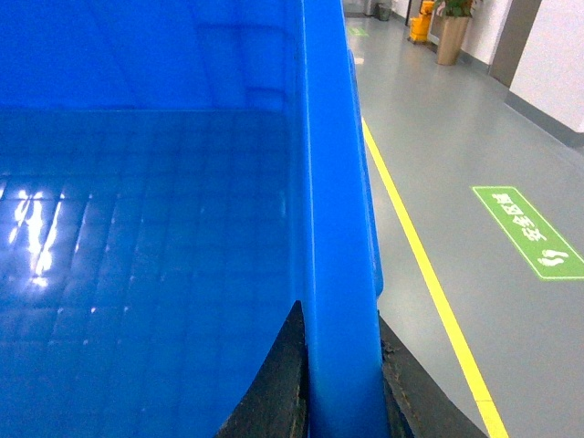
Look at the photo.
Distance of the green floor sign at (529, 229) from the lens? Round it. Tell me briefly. Looking through the camera, the green floor sign at (529, 229) is about 72 in away.
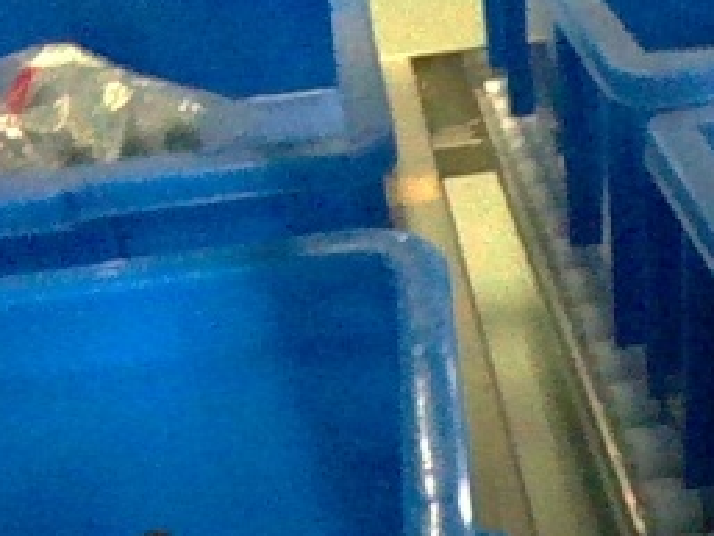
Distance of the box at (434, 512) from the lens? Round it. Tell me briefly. Looking through the camera, the box at (434, 512) is about 9 in away.
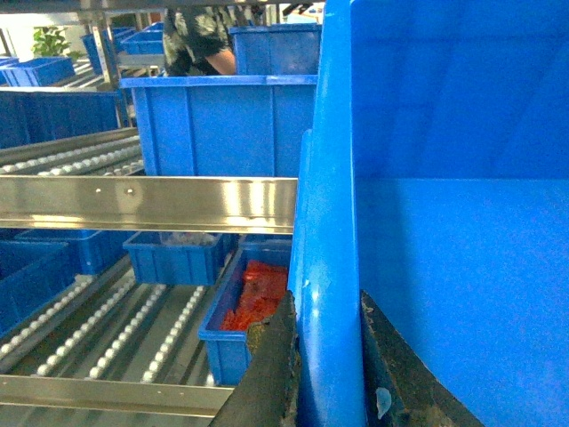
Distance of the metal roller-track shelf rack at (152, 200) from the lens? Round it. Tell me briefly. Looking through the camera, the metal roller-track shelf rack at (152, 200) is about 23 in away.
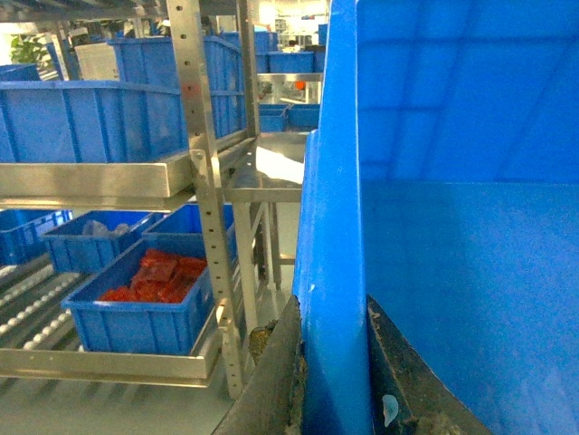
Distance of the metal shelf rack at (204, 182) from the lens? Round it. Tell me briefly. Looking through the camera, the metal shelf rack at (204, 182) is about 35 in away.
